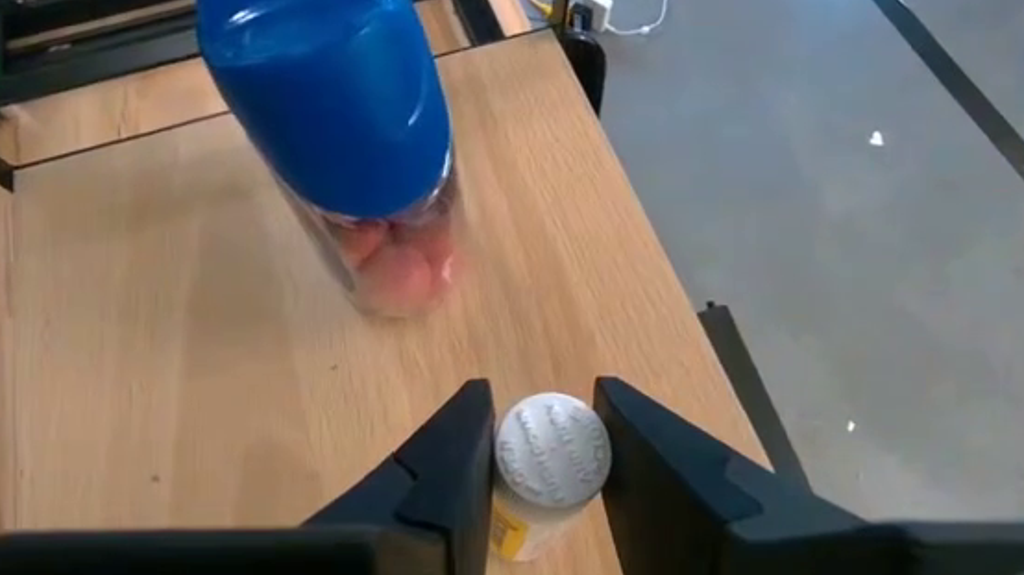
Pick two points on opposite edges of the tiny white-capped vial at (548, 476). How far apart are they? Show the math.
True size ≈ 1.6 cm
Edges: (498, 475), (606, 479)
Size in pixels = √((606 - 498)² + (479 - 475)²) = 108 px
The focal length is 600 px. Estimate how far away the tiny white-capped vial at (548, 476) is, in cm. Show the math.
Distance from the camera = focal length · true size / size in pixels = 600 · 1.6 / 108 = 8.9 cm
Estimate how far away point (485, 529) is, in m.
0.09
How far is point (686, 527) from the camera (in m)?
0.07
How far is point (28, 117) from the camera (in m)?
0.40
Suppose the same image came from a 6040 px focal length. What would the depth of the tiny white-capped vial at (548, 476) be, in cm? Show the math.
Distance from the camera = focal length · true size / size in pixels = 6040 · 1.6 / 108 = 89.5 cm
